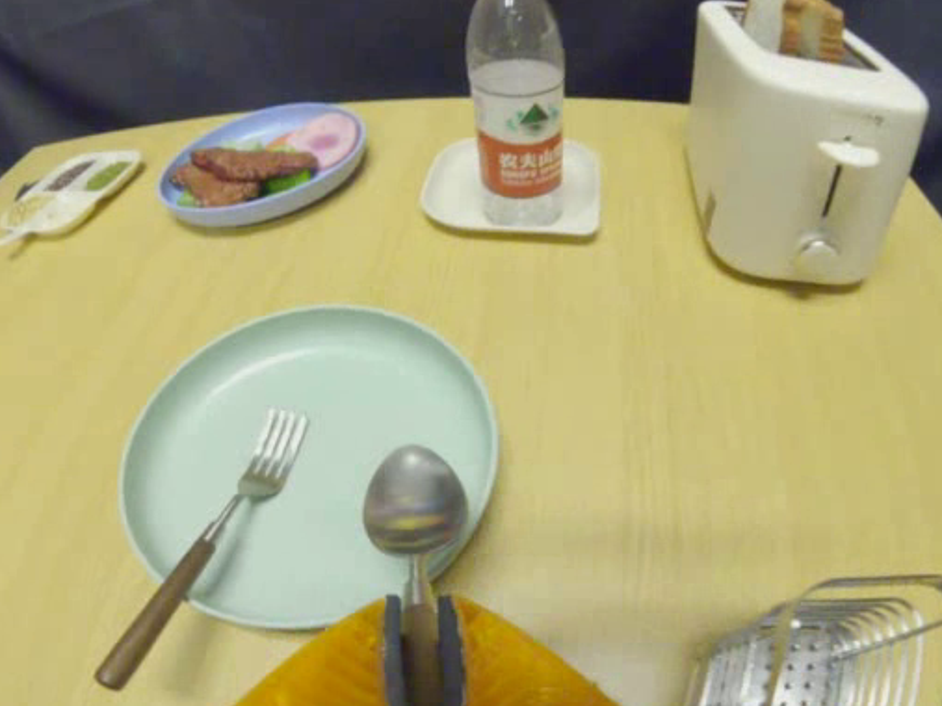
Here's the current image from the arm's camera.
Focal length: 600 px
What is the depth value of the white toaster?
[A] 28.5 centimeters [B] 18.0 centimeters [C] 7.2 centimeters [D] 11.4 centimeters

A

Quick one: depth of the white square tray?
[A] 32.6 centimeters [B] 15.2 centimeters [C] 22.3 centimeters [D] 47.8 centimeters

D

